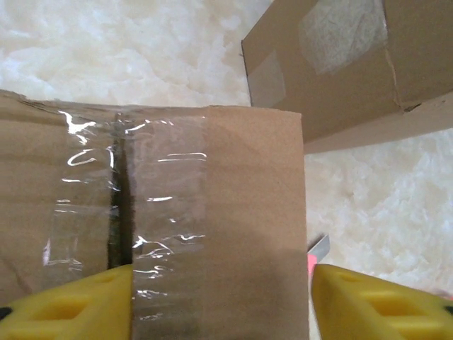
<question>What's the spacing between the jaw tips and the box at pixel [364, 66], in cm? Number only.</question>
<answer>14.7</answer>
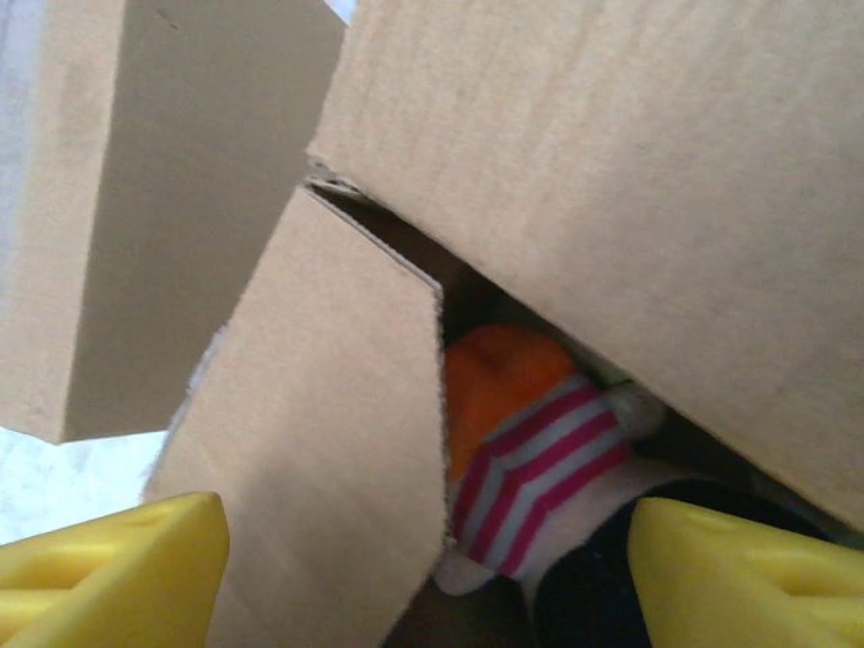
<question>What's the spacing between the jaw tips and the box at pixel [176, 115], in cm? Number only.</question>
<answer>17.9</answer>
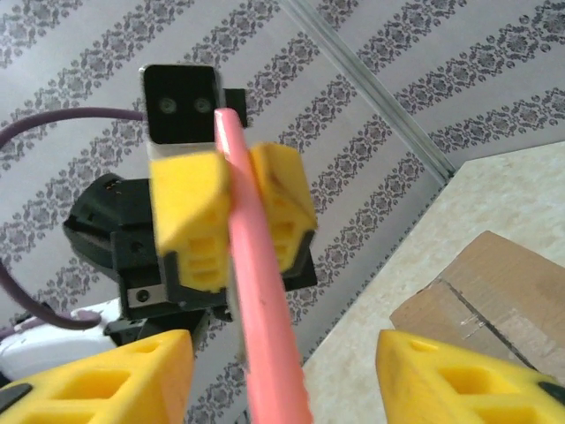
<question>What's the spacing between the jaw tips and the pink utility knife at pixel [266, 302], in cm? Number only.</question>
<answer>1.4</answer>
